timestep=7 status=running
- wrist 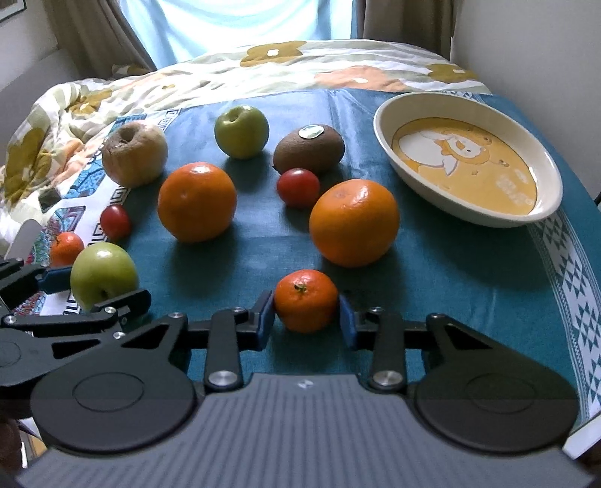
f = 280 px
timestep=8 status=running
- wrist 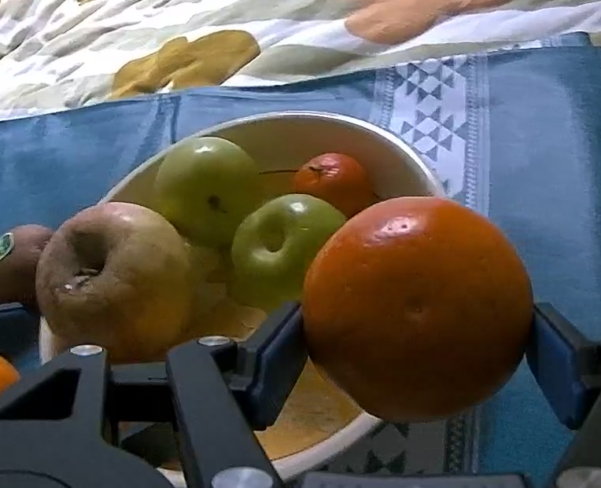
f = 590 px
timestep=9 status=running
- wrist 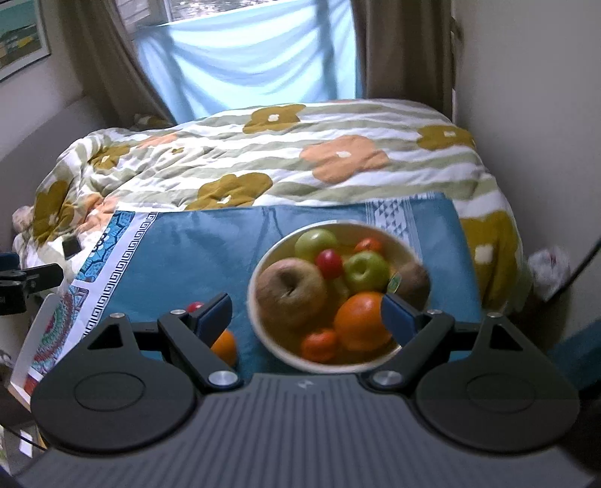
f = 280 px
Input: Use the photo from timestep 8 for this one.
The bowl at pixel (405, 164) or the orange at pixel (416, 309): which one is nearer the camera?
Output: orange
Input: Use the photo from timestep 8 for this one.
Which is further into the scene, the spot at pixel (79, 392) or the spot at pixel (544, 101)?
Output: spot at pixel (544, 101)
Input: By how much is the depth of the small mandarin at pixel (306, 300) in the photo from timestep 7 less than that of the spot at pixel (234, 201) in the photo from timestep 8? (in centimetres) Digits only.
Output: 15.1
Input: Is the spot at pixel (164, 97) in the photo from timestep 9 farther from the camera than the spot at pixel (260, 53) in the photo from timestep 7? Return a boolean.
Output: true
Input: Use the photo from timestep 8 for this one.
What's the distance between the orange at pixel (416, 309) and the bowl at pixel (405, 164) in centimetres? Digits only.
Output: 15.6
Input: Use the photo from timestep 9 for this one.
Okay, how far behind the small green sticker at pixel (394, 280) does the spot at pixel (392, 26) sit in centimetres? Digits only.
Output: 76.1
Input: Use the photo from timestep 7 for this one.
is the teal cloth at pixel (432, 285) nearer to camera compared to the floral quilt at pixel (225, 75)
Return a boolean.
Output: true
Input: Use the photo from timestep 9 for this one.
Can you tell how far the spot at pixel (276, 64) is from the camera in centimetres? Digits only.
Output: 139.4
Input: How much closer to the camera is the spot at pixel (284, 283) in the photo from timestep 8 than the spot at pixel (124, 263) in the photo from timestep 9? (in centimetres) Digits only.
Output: 18.7
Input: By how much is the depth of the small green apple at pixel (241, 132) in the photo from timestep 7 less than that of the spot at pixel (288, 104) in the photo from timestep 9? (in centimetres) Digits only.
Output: 100.1
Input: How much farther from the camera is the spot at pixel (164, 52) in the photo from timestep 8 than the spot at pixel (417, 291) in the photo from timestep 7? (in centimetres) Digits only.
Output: 69.6
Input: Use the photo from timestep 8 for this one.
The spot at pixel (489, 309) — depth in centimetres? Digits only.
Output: 11.8
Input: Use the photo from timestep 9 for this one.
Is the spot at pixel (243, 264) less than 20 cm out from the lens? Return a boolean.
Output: false
